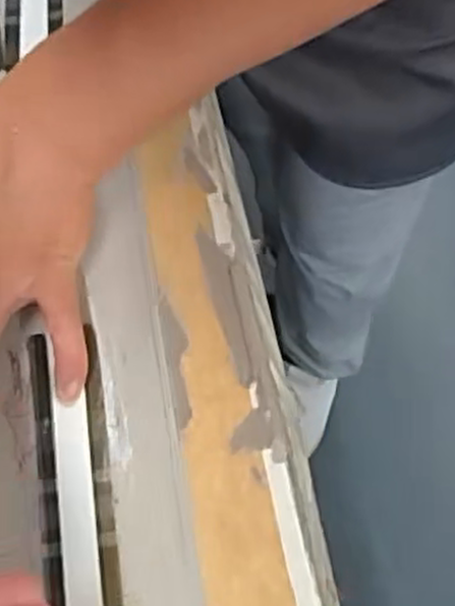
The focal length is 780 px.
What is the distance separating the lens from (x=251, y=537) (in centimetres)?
32.4

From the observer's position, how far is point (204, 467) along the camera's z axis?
13.26 inches

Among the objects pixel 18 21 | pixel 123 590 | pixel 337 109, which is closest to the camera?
pixel 123 590

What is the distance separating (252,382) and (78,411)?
0.079m

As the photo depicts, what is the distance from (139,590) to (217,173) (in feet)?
0.657

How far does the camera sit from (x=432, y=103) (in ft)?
1.715

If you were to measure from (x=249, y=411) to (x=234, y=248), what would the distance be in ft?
0.266

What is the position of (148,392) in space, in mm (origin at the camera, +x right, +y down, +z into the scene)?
(-36, 41, 353)

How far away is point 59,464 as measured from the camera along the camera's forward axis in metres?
0.343

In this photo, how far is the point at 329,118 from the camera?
57.4cm

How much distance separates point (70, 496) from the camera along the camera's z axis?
0.337 m

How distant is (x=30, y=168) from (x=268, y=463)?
160mm

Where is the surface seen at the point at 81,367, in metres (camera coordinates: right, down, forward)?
(-0.065, 0.030, 0.352)

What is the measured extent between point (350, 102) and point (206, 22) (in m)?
0.267

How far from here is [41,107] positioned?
329 millimetres

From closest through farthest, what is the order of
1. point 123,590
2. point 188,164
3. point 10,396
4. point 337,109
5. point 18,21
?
point 123,590
point 10,396
point 188,164
point 18,21
point 337,109

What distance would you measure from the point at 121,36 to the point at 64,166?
0.189ft

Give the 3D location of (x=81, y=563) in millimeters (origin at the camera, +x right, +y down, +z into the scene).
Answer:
(-61, 110, 324)

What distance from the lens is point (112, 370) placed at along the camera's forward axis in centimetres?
35.8

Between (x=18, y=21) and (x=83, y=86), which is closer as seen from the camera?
(x=83, y=86)

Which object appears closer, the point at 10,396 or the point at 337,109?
the point at 10,396

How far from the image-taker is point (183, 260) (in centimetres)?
37.7

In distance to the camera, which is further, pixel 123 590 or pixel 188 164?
pixel 188 164
